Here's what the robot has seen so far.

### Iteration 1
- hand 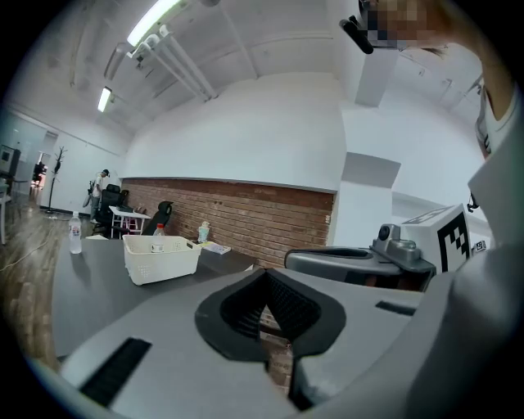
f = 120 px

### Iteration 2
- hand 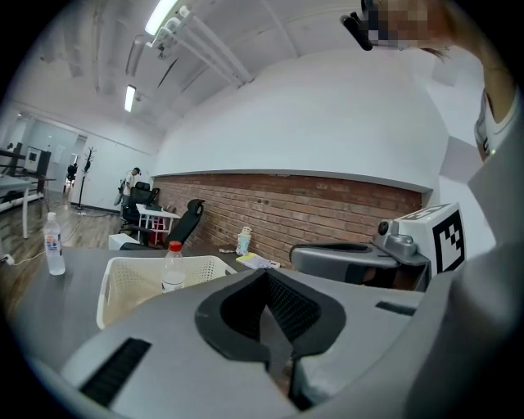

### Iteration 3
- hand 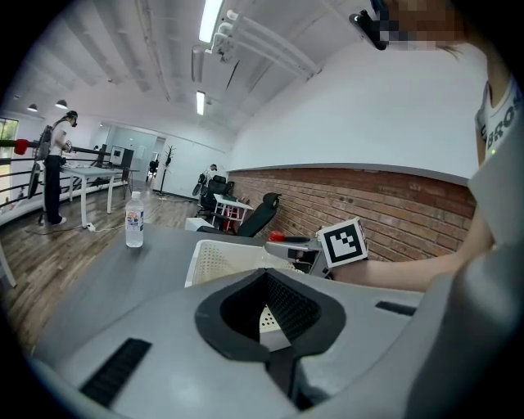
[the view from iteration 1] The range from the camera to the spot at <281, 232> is 106.7 centimetres.

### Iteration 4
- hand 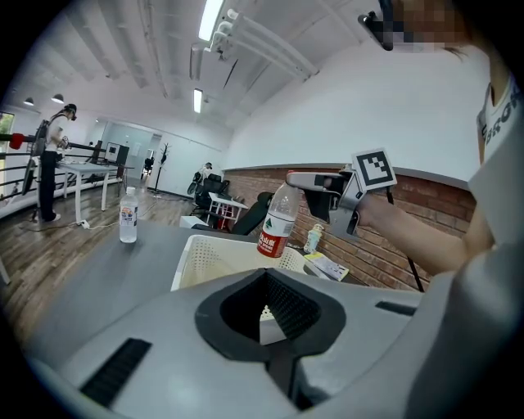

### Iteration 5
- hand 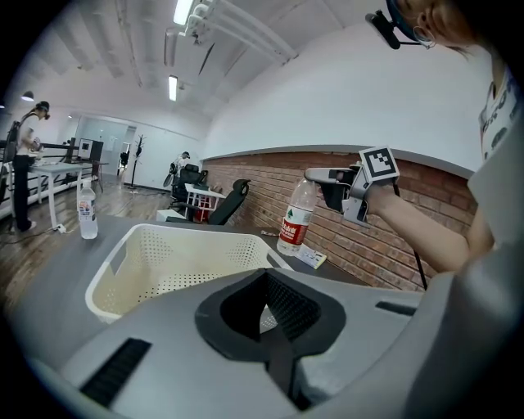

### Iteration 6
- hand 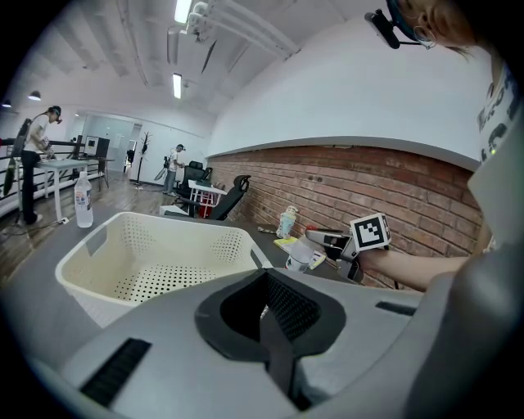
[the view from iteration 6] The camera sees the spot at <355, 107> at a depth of 46.1 centimetres.
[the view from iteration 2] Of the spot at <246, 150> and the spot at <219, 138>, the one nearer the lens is the spot at <246, 150>.
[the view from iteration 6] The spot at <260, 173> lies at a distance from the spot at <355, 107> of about 101.6 centimetres.
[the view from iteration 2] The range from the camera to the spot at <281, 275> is 9.7 centimetres.
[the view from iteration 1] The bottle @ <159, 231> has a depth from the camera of 51.9 centimetres.
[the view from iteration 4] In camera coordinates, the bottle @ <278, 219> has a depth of 24.8 centimetres.
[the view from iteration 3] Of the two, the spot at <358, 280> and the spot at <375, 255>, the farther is the spot at <375, 255>.
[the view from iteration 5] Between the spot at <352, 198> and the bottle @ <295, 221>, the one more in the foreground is the spot at <352, 198>.
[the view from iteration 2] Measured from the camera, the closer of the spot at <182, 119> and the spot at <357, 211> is the spot at <357, 211>.
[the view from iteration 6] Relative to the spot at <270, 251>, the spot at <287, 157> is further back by 42.3 centimetres.
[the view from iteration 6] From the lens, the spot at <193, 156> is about 388.6 centimetres away.
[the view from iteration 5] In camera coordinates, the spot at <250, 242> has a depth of 41.3 centimetres.
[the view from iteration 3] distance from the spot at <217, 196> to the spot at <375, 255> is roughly 235.3 centimetres
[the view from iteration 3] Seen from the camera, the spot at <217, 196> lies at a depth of 226.6 centimetres.
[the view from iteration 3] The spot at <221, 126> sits 404.3 centimetres from the camera.
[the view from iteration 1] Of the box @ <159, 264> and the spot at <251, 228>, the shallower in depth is the box @ <159, 264>.
